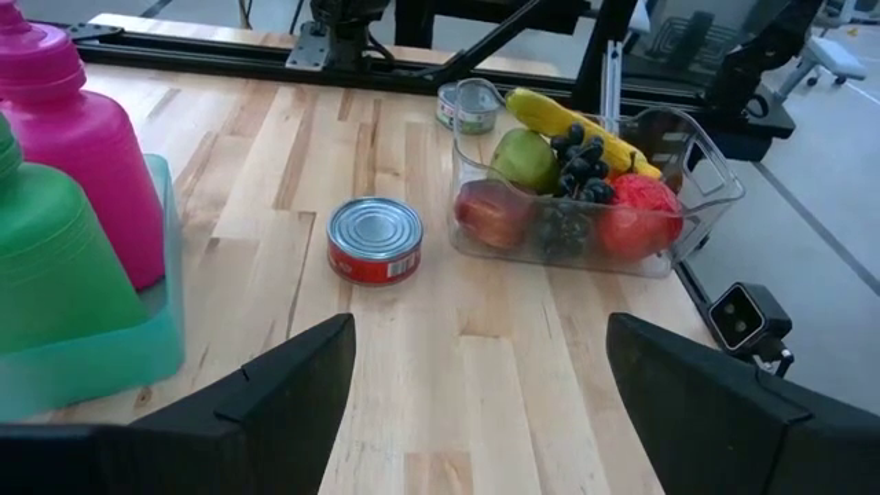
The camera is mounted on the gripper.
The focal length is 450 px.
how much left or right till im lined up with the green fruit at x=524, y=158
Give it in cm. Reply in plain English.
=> The off-center distance of the green fruit at x=524, y=158 from the gripper centerline is 6.9 cm right.
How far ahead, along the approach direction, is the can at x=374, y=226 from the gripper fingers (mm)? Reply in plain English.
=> The forward offset of the can at x=374, y=226 from the gripper's fingertips along the gripper's pointing direction is 282 mm.
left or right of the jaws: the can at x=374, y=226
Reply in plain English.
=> In the photo, the can at x=374, y=226 is found to the left of the gripper.
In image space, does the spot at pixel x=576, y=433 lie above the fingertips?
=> No.
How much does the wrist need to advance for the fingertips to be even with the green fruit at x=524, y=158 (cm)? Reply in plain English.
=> Along where the gripper points, the separation between its tips and the green fruit at x=524, y=158 is 35.4 cm.
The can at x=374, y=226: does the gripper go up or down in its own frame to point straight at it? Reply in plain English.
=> To aim directly at the can at x=374, y=226, the end effector must shift, in its own frame, down.
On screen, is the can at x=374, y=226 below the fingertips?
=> No.
